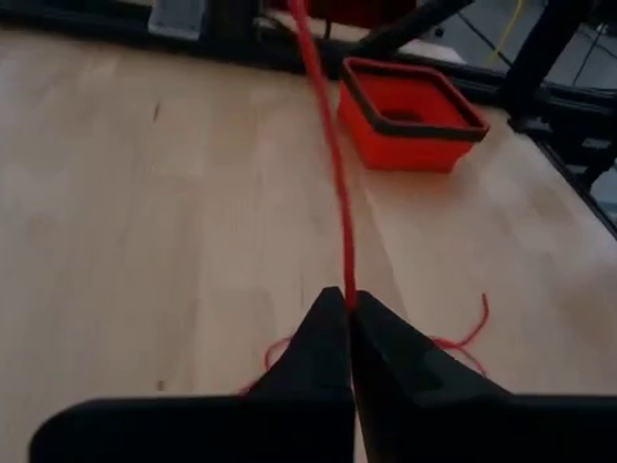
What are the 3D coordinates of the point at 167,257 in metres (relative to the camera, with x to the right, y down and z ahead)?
(-0.086, 0.016, 0.255)

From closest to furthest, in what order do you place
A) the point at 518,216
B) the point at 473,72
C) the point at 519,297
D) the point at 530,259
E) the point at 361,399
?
the point at 361,399 < the point at 519,297 < the point at 530,259 < the point at 518,216 < the point at 473,72

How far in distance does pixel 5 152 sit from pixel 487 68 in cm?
56.6

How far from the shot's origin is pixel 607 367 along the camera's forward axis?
0.274 m

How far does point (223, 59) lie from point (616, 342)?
0.437m

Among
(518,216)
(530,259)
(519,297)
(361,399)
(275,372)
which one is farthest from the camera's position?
(518,216)

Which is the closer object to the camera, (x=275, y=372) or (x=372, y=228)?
(x=275, y=372)

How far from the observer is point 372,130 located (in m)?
0.342

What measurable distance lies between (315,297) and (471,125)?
0.235m

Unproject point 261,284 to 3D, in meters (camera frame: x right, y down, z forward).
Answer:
(-0.029, 0.033, 0.257)

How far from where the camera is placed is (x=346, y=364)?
6.6 centimetres

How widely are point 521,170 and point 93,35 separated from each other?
18.06 inches

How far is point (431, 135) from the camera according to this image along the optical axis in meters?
0.349

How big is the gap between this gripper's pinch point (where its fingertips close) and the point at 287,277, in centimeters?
15.8

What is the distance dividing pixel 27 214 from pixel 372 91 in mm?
317

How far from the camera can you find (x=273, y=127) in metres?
0.381

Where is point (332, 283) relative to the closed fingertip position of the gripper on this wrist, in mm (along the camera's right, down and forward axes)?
(4, 14, 161)

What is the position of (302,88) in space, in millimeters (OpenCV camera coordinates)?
(-6, -154, 449)

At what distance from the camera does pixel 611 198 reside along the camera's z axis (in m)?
2.065

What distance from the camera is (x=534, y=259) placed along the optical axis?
1.105 ft

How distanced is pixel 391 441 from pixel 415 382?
15 millimetres

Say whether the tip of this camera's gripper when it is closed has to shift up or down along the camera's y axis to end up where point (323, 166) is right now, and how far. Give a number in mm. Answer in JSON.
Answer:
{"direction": "up", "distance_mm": 76}

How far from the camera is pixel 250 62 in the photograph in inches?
17.75

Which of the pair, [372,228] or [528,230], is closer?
[372,228]

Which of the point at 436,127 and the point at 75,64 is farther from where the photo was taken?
the point at 75,64

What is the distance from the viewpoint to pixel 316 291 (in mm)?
263

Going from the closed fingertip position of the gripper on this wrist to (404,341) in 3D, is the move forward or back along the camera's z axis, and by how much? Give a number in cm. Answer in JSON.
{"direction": "back", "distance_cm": 3.6}
